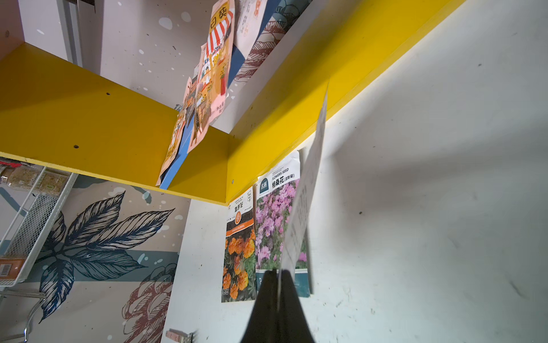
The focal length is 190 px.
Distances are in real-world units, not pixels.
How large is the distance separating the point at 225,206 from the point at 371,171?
0.338 meters

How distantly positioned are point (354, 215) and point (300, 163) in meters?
0.113

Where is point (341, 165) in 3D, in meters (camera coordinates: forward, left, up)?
(0.227, -0.078, 0.004)

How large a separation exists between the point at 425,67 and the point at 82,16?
2.315ft

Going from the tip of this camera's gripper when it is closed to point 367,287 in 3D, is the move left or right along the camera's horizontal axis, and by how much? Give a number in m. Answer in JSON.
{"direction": "right", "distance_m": 0.081}

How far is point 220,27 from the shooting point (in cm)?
22.6

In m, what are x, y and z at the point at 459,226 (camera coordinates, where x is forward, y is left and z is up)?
(0.135, -0.130, -0.037)

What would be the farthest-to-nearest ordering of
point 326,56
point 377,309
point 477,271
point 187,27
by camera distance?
1. point 187,27
2. point 326,56
3. point 377,309
4. point 477,271

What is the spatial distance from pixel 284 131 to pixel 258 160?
0.248 ft

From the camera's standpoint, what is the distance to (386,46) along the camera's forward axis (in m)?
0.213

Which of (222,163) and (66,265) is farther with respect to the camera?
(66,265)

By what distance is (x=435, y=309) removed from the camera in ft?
0.435

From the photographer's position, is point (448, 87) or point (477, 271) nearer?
point (477, 271)

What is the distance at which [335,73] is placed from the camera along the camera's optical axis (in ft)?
0.862

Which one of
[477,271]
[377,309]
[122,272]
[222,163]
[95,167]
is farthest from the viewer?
[122,272]

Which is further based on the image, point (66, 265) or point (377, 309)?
point (66, 265)

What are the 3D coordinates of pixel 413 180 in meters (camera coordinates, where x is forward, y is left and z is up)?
(0.165, -0.119, -0.009)

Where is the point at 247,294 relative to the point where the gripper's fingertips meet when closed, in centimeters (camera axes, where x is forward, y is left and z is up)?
(19.7, 4.2, -12.6)

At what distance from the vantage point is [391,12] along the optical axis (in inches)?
8.64

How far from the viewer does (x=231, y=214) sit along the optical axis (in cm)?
40.3

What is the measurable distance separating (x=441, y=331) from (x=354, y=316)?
0.208 ft

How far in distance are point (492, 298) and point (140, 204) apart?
811mm

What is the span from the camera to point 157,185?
350mm

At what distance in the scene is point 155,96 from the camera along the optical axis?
2.324 feet

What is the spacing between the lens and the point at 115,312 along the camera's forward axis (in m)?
0.553

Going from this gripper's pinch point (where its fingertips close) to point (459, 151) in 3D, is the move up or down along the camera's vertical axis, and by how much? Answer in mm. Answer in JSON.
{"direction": "up", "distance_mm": 63}

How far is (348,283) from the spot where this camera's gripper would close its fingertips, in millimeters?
123
